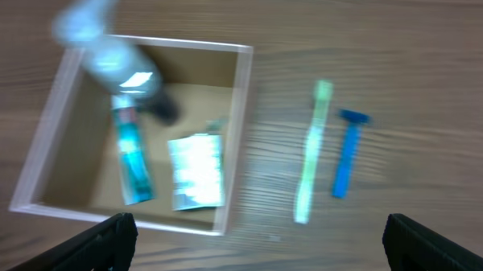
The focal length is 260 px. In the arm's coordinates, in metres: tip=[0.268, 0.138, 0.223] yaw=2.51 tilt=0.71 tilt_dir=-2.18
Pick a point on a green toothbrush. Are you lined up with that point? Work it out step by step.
Green toothbrush: pixel (323, 93)
Going straight down, the gripper lands at: (259, 214)
Gap right in the image ≈ 0.082 m
Gap up in the image ≈ 0.152 m
Image right, in the arm's axes = (cos(yaw), sin(yaw)) = (cos(2.51), sin(2.51)) = (-0.807, 0.590)
Image up, in the arm's axes = (-sin(yaw), cos(yaw)) = (-0.590, -0.807)
Move = gap right * image right + gap up * image up = 0.082 * (-0.807, 0.590) + 0.152 * (-0.590, -0.807) = (-0.156, -0.074) m
Target = tip + move = (0.268, 0.138) + (-0.156, -0.074) = (0.112, 0.064) m
Distance to move = sqrt((-0.156)^2 + (-0.074)^2) = 0.173 m
Lined up (within 0.02 m)? 0.173 >= 0.02, so no
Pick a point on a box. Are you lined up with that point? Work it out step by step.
Box: pixel (68, 189)
Going straight down, the gripper lands at: (259, 214)
Gap right in the image ≈ -0.210 m
Gap up in the image ≈ 0.024 m
Image right, in the arm's axes = (cos(yaw), sin(yaw)) = (cos(2.51), sin(2.51)) = (-0.807, 0.590)
Image up, in the arm's axes = (-sin(yaw), cos(yaw)) = (-0.590, -0.807)
Move = gap right * image right + gap up * image up = -0.210 * (-0.807, 0.590) + 0.024 * (-0.590, -0.807) = (0.155, -0.143) m
Target = tip + move = (0.268, 0.138) + (0.155, -0.143) = (0.423, -0.005) m
Distance to move = sqrt(0.155^2 + (-0.143)^2) = 0.211 m
Lined up (within 0.02 m)? 0.211 >= 0.02, so no
